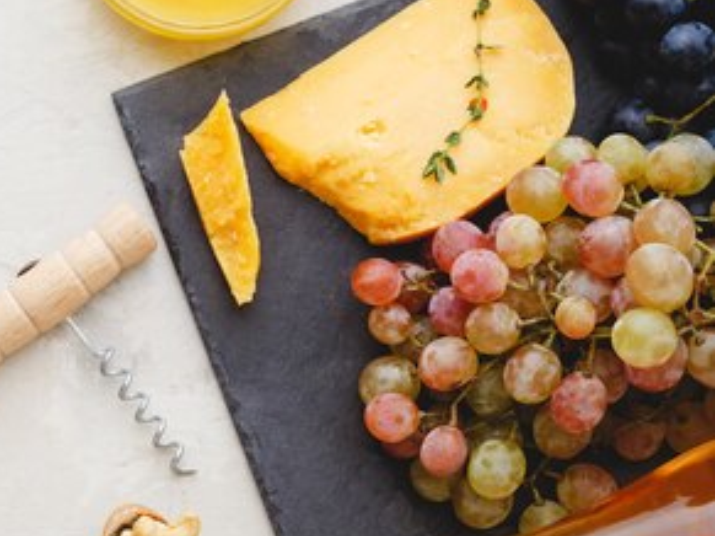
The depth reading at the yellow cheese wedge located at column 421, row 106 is 930 mm.
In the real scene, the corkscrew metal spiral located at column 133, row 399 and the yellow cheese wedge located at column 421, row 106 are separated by 148 mm, point to point.
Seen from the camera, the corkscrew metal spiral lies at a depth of 938 mm.
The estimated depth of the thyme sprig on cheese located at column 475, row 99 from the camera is 927 mm.
